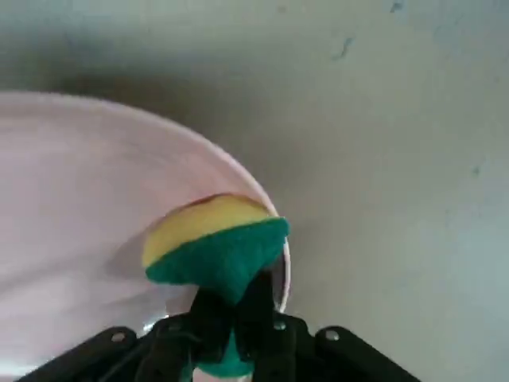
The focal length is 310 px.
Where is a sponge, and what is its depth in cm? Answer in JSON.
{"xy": [214, 247], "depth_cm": 13.4}
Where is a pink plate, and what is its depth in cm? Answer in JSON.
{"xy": [79, 199], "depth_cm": 13.2}
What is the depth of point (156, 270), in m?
0.145
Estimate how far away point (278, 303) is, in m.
0.164
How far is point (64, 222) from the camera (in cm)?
13.4
